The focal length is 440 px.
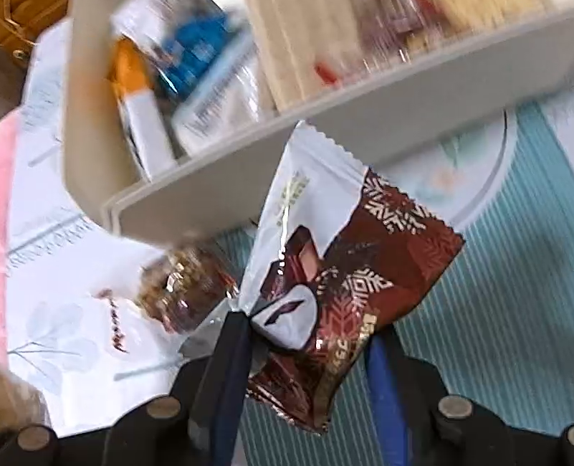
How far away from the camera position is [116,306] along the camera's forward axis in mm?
285

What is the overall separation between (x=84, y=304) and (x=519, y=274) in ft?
0.939

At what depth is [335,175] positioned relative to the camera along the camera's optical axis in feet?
0.361

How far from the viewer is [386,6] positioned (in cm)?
22.9

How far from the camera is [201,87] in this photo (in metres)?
0.263

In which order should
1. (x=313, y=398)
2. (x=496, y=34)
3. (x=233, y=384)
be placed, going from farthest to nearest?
1. (x=496, y=34)
2. (x=313, y=398)
3. (x=233, y=384)

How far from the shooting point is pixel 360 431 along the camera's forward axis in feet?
0.698

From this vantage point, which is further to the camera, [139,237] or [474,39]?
[139,237]

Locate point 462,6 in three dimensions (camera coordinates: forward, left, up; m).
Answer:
(0.221, -0.104, 0.134)

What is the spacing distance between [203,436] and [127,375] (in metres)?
0.220

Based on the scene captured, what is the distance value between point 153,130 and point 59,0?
1.136 m

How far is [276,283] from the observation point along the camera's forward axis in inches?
4.34

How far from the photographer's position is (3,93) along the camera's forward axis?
3.896ft

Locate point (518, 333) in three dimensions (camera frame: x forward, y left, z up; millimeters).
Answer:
(203, -120, -54)

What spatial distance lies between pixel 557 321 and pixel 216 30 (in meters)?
0.274

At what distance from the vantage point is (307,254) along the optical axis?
108mm

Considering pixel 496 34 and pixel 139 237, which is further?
pixel 139 237

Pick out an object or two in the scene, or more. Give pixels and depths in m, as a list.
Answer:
- brown-and-white pouch [347,262]: 0.105 m
